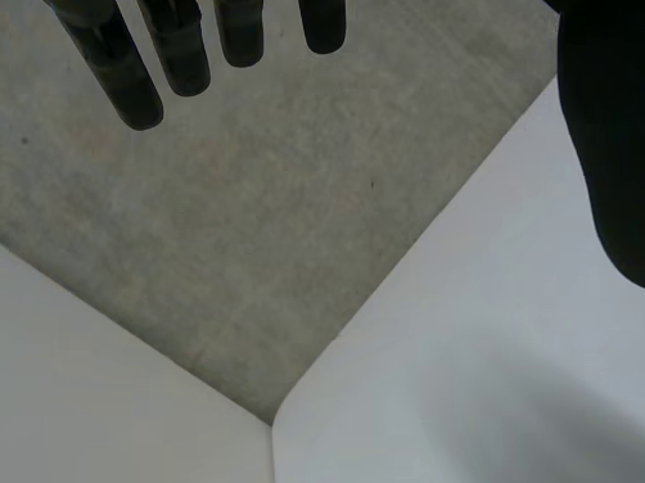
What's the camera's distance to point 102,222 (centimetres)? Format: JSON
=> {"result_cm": 64.8}
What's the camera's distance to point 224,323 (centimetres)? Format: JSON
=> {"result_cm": 69.4}
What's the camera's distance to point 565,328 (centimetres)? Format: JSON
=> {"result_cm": 35.6}
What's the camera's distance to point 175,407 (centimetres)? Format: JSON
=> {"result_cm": 58.8}
